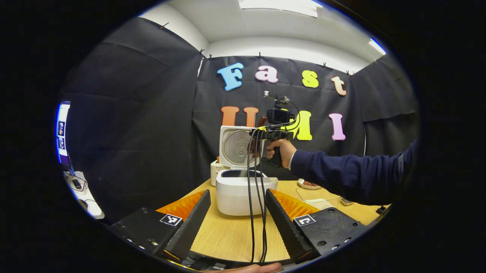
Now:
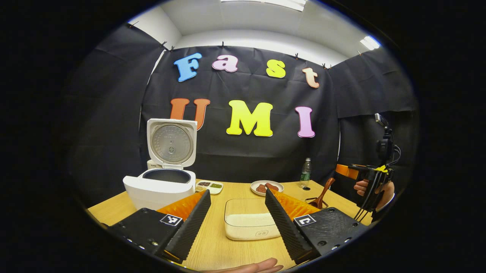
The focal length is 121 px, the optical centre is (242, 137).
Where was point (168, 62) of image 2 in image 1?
[209, 70]
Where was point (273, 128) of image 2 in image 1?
[312, 133]
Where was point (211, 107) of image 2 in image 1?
[259, 115]
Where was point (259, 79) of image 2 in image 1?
[298, 89]
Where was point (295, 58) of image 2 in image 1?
[324, 67]
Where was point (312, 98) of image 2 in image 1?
[341, 105]
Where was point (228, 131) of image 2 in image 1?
hidden
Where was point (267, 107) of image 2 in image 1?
[307, 115]
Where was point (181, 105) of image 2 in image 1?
[231, 113]
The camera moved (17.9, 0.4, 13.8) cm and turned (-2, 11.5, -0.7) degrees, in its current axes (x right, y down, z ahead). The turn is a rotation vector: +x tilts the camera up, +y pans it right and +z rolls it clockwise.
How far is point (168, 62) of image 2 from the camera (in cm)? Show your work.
In image 1: (209, 70)
Lens distortion: too large to triangulate
Estimated depth ≈ 73.9 cm
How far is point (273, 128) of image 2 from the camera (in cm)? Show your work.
In image 1: (312, 133)
Lens distortion: too large to triangulate
Estimated depth ≈ 84.6 cm
